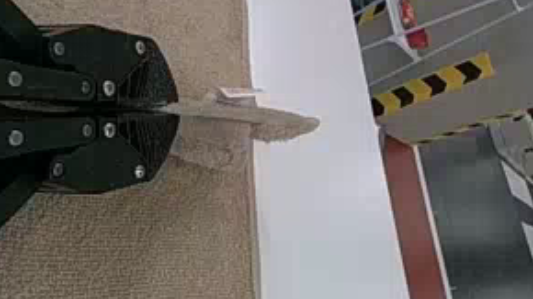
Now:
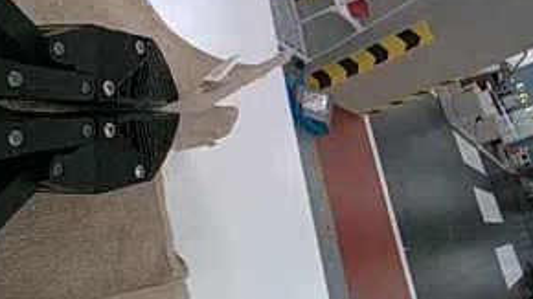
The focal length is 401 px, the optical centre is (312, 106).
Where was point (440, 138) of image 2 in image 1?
[489, 170]
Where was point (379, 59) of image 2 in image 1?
[436, 90]
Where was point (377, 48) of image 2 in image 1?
[434, 79]
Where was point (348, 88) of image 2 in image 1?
[401, 118]
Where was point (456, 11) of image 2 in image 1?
[522, 46]
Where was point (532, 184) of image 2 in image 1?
out of view
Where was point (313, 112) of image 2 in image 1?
hidden
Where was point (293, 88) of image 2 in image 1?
hidden
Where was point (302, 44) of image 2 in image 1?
hidden
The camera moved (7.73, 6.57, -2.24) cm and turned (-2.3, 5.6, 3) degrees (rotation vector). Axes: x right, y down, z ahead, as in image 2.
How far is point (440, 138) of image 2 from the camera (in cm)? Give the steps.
Same point in image 1: (489, 170)
Lens distortion: small
With the camera's turn undone = (489, 170) rotated by (2.3, -5.6, -3) degrees = (446, 144)
Disparity in x = 446 − 440 = 6 px, too small to triangulate
Estimated depth ≈ 535.9 cm
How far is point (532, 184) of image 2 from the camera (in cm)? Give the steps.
Same point in image 1: out of view, so can't triangulate
Estimated depth ≈ 1241.6 cm
